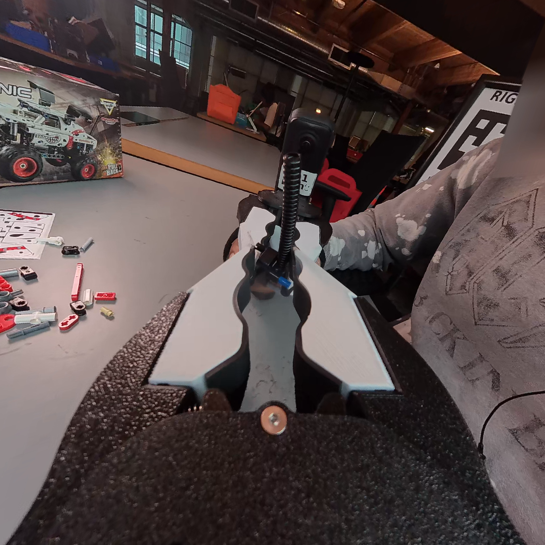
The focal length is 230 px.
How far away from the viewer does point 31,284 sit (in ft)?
0.716

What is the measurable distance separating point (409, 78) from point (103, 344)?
7.102 meters

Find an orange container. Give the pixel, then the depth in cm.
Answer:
(223, 100), 235.9 cm

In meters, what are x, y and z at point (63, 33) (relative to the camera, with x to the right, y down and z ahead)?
(-1.908, -2.186, 2.090)

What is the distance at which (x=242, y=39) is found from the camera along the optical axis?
446.2 centimetres

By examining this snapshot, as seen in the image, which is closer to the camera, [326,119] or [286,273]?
[286,273]

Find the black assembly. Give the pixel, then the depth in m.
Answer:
(270, 261), 0.141 m

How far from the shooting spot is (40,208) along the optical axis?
31.2 centimetres

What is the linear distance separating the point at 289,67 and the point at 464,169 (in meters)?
6.150

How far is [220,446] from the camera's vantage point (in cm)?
4.7

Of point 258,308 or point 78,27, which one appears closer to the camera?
point 258,308

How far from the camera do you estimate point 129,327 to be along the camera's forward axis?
0.216 m

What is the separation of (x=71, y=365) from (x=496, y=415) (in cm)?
35.6

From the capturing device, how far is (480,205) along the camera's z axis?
271mm

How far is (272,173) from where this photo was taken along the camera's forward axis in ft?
2.769

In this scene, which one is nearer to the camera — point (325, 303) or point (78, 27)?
point (325, 303)

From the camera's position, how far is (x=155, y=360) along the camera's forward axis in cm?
6.9

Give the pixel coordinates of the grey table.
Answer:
[165,224]

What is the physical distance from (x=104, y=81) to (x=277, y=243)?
3.883 meters

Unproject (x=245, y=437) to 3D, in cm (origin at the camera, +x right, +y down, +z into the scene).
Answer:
(-0.6, 3.5, 4.9)
